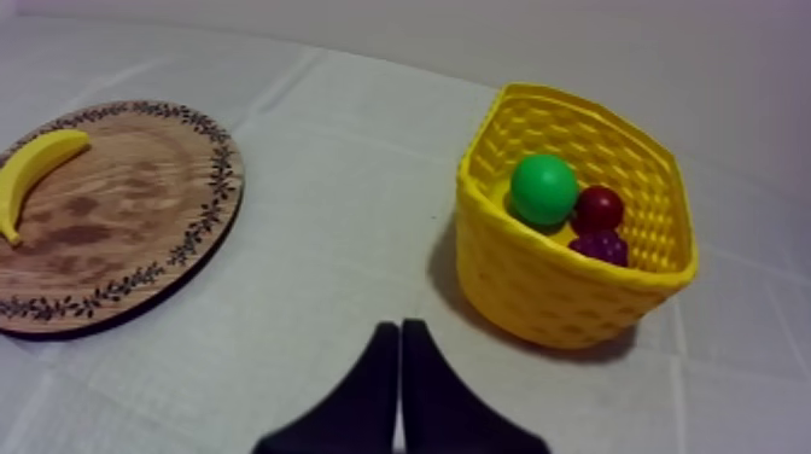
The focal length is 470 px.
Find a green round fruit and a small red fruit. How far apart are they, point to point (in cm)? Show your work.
Green round fruit: pixel (544, 190), depth ≈ 40.0 cm
Small red fruit: pixel (597, 207), depth ≈ 41.3 cm
Gap across the image ≈ 5.7 cm
Depth gap = 41.3 − 40.0 = 1.3 cm
Total distance = √(gap across the image² + depth gap²) = √(5.7² + 1.3²) = 5.8 cm
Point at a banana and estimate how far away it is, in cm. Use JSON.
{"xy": [57, 145], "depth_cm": 35.3}
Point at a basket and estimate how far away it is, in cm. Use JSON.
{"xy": [559, 297], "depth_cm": 28.0}
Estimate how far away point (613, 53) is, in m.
0.574
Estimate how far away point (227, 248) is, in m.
0.345
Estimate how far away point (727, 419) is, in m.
0.307
